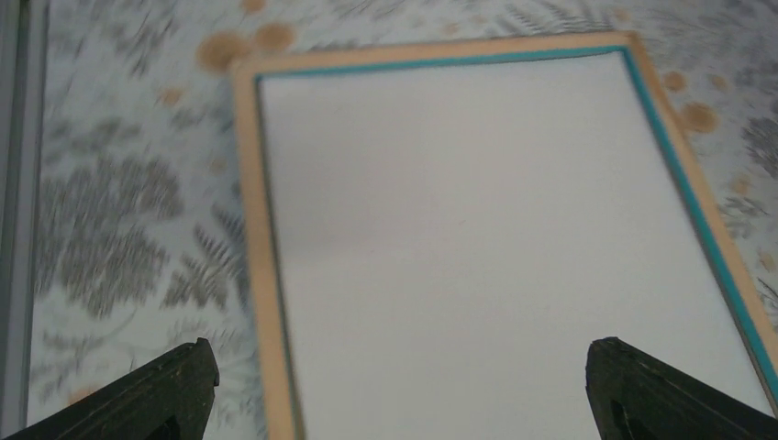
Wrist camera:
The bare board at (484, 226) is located 203 mm from the end effector's fingertips.
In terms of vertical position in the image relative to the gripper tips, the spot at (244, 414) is further down.
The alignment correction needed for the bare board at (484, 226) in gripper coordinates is 63 mm to the right and 54 mm down.
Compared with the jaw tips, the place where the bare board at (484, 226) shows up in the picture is higher.
